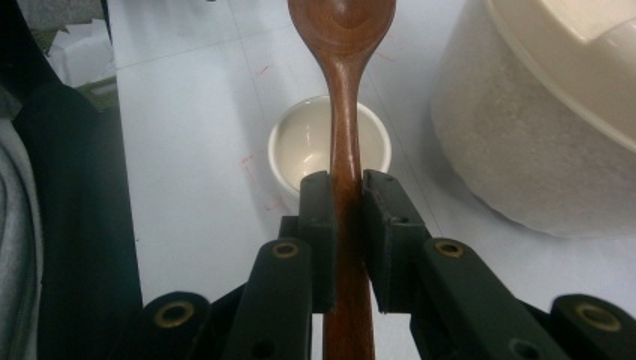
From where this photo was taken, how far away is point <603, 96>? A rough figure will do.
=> 10 centimeters
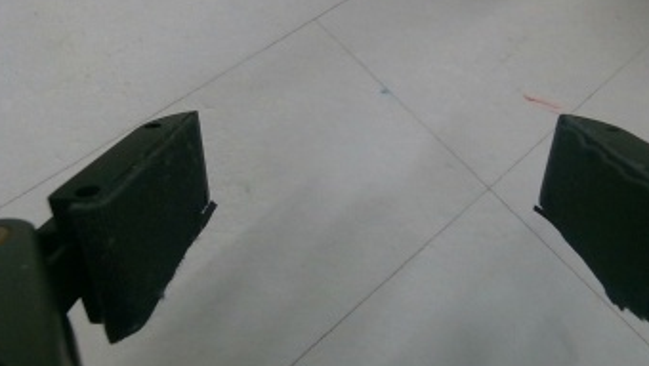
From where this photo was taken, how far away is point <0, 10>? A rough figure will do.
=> 16 centimeters
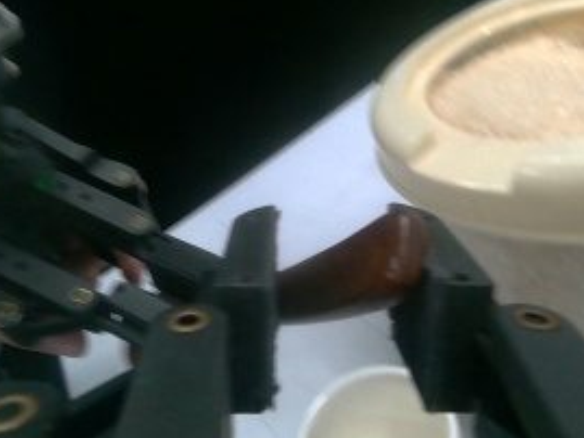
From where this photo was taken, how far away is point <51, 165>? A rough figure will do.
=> 18 centimeters
